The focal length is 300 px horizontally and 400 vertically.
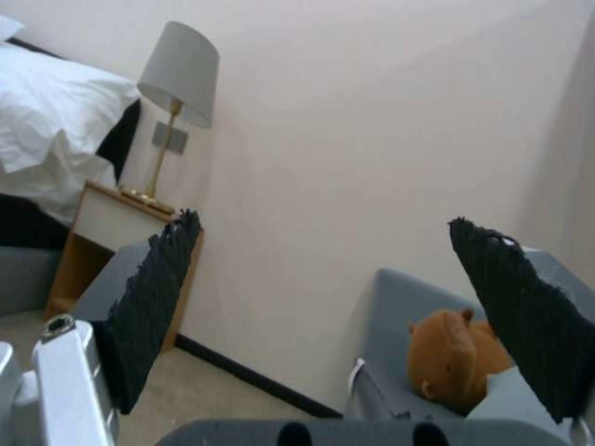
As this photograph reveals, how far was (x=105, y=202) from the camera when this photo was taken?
1182 mm

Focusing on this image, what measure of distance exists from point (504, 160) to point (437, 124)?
329 millimetres

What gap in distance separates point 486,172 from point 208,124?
1.312m

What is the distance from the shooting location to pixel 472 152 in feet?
4.685

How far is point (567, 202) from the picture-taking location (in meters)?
1.364

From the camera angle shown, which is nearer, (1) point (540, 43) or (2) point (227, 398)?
(2) point (227, 398)

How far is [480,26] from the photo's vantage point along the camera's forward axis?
148.6 cm

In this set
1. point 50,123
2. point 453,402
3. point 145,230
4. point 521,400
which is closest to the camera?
point 521,400

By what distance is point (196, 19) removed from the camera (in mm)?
1618

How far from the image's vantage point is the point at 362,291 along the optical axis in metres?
1.412

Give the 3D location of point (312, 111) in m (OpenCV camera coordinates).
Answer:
(0.076, -0.427, 1.520)

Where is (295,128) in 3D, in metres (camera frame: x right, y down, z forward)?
(-0.008, -0.362, 1.520)

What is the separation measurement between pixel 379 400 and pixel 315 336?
2.313 feet

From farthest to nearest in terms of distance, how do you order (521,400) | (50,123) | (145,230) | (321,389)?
(321,389) → (145,230) → (50,123) → (521,400)

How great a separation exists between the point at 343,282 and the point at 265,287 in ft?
1.225

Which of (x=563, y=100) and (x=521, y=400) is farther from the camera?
(x=563, y=100)

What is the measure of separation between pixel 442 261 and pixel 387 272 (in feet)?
0.973

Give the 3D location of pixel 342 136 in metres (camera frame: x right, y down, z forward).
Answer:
(0.222, -0.325, 1.493)

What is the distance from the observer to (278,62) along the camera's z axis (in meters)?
1.559

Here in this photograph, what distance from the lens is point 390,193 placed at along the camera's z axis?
1.445 meters

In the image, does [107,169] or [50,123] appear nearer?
[50,123]

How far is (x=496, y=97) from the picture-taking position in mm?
1445

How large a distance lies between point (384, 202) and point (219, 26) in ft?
3.642
